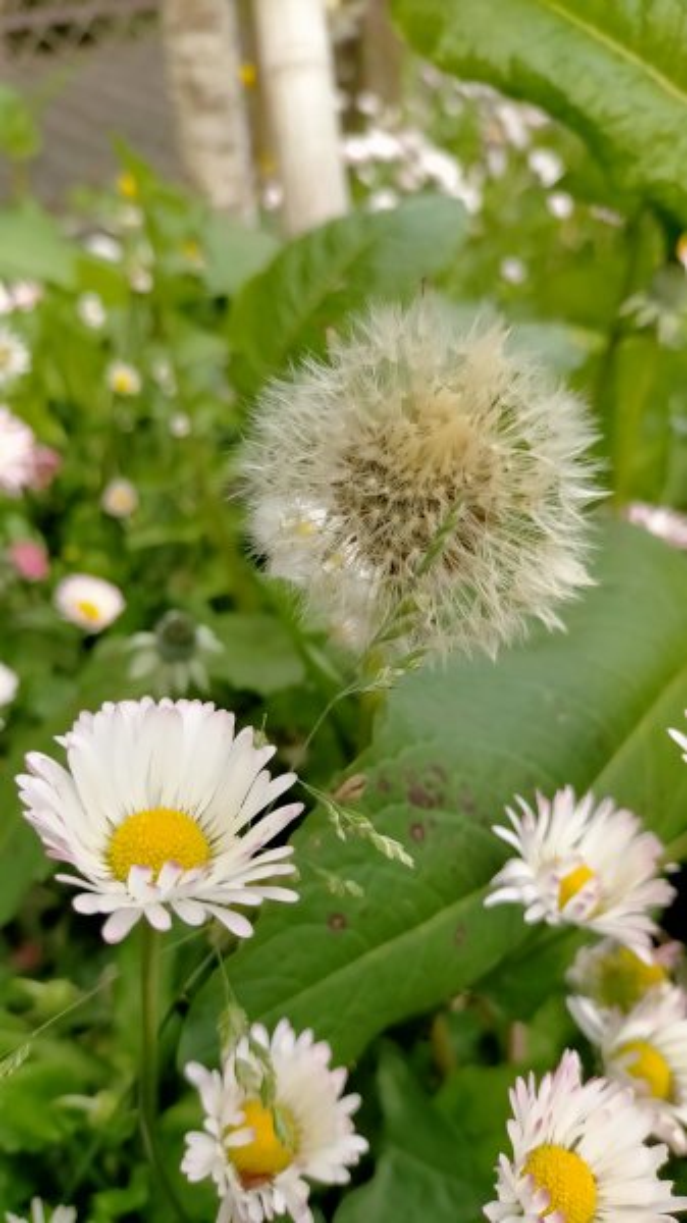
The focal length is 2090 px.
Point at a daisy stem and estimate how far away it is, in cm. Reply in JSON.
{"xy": [151, 1062], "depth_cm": 23.6}
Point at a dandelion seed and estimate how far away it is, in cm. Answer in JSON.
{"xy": [423, 484], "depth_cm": 23.2}
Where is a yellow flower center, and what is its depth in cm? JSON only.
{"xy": [157, 842], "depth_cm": 22.2}
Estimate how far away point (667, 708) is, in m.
0.29
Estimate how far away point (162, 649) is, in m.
0.33
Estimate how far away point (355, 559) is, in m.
0.24
